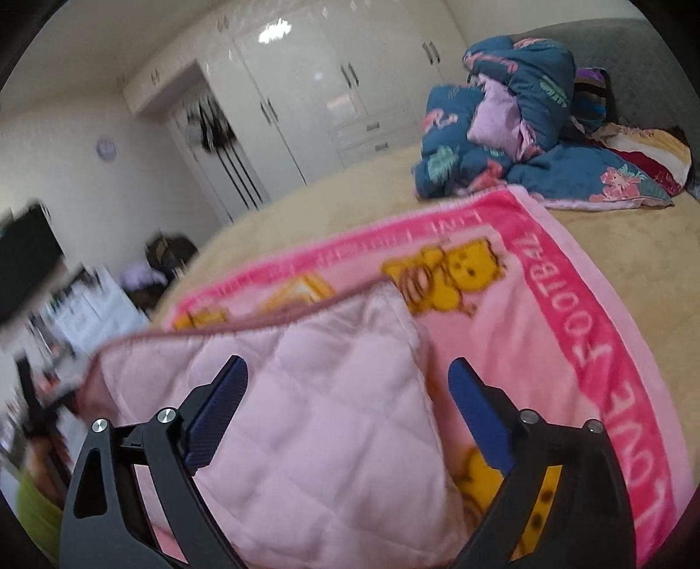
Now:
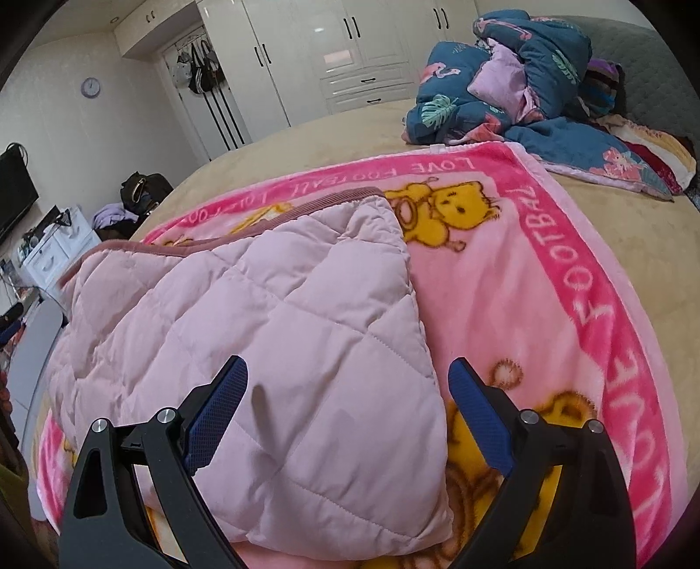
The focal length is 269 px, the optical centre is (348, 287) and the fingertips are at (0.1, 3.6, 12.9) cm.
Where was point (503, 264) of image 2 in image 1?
[510, 322]
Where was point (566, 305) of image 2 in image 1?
[566, 352]
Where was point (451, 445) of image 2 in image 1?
[464, 483]
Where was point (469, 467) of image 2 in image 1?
[482, 499]
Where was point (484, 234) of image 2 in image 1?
[492, 295]
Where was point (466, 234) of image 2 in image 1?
[477, 297]
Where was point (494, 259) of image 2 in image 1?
[502, 318]
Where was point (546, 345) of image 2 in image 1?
[548, 394]
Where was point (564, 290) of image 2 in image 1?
[564, 338]
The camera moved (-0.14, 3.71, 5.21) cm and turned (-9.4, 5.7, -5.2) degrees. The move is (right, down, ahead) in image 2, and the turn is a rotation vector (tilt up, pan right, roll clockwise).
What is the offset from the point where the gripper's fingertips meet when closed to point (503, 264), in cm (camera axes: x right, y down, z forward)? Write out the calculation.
In image 1: (510, 322)
Lens distortion: too large to triangulate
Estimated depth ≈ 25.9 cm
Right of the camera ≈ 17.0 cm
Down from the camera ≈ -2.5 cm
From the fingertips = (right, down, depth) - fingertips = (17.0, -2.5, 25.9) - (0.1, 3.6, 12.9) = (16.9, -6.1, 13.0) cm
Between the fingers? no
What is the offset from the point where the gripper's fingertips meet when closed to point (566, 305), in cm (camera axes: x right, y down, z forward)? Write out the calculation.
In image 1: (566, 352)
Lens distortion: too large to triangulate
Estimated depth ≈ 20.3 cm
Right of the camera ≈ 21.8 cm
Down from the camera ≈ 1.8 cm
From the fingertips = (right, down, depth) - fingertips = (21.8, 1.8, 20.3) - (0.1, 3.6, 12.9) = (21.7, -1.8, 7.4) cm
Between the fingers? no
